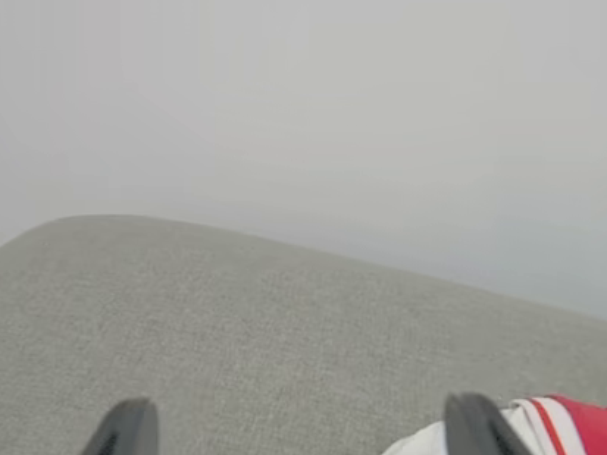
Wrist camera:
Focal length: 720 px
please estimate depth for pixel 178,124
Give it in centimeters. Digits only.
63.9
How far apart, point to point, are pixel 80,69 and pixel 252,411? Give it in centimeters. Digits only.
40.8
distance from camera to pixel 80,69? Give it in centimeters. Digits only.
63.5
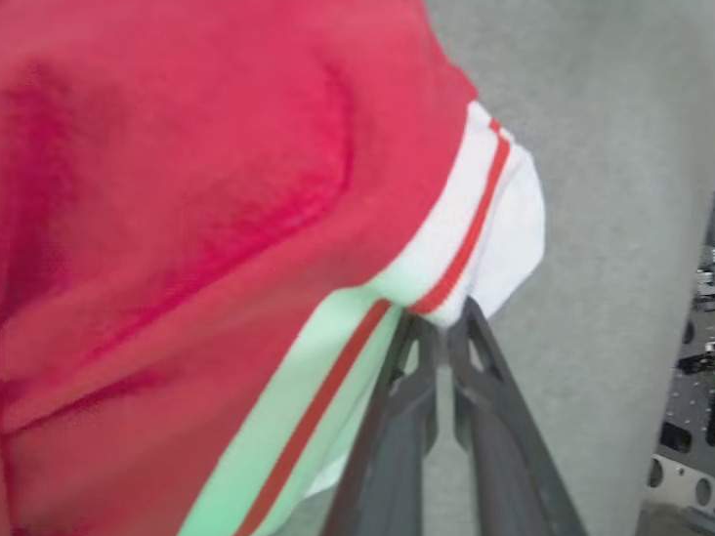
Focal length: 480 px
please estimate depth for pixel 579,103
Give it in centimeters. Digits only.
18.7
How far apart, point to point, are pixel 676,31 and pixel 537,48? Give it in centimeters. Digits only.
8.6
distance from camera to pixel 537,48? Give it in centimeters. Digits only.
18.1
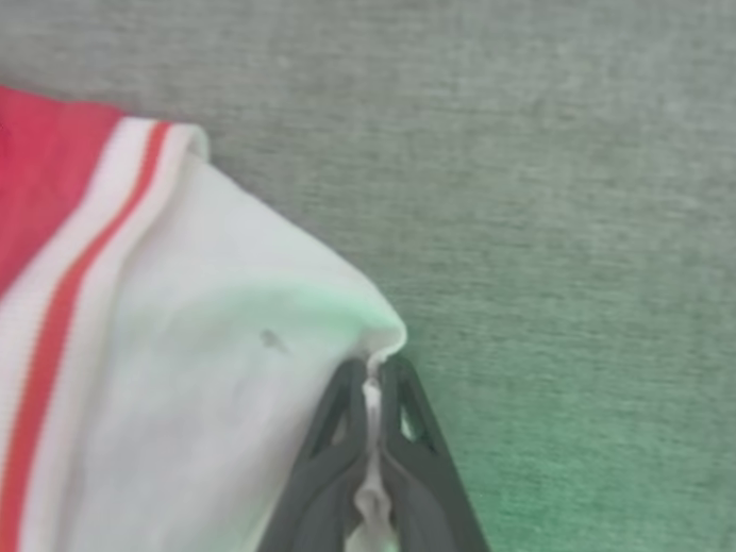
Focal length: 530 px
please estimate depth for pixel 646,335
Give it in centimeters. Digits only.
10.2
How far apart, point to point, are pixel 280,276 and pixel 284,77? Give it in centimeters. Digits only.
4.3
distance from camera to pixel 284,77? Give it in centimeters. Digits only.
10.6
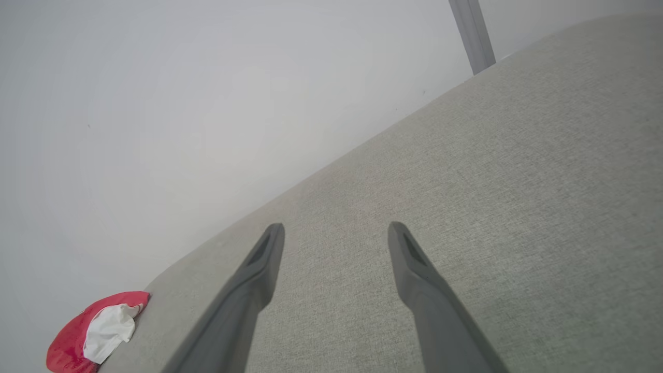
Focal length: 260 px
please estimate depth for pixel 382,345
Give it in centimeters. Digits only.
18.8
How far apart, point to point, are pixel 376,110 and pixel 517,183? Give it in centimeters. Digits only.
41.4
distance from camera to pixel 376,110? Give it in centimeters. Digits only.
58.0
